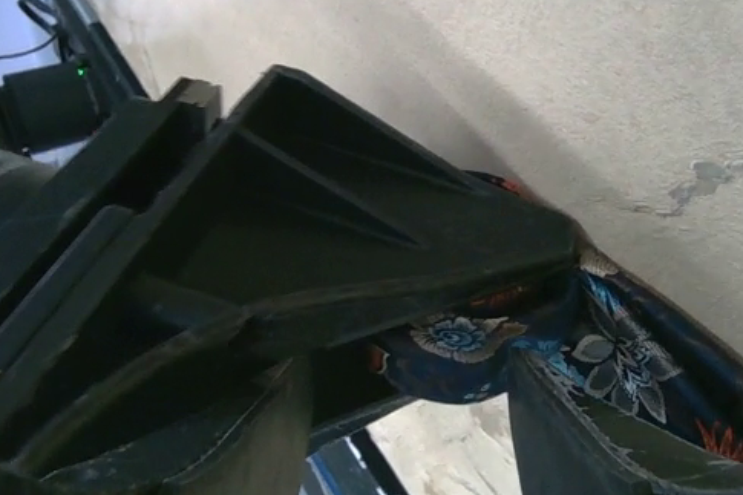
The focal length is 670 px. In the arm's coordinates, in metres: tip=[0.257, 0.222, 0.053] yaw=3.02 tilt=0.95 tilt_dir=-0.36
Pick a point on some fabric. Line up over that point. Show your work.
Fabric: at (621, 348)
Where the gripper would land: (420, 343)
Offset right in the picture ≈ 0.027 m
Offset up in the picture ≈ -0.001 m
Picture right, in the arm's axes = (cos(yaw), sin(yaw)) = (cos(3.02), sin(3.02)) = (-0.993, 0.121)
Picture up, in the arm's axes = (-sin(yaw), cos(yaw)) = (-0.121, -0.993)
Move = offset right × picture right + offset up × picture up = 0.027 × (-0.993, 0.121) + (-0.001) × (-0.121, -0.993) = (-0.027, 0.004) m
New position = tip + move = (0.257, 0.222) + (-0.027, 0.004) = (0.230, 0.226) m
Length of the move = √((-0.027)² + 0.004²) = 0.027 m
Lined up already (within 0.02 m)? 0.027 ≥ 0.02, so no
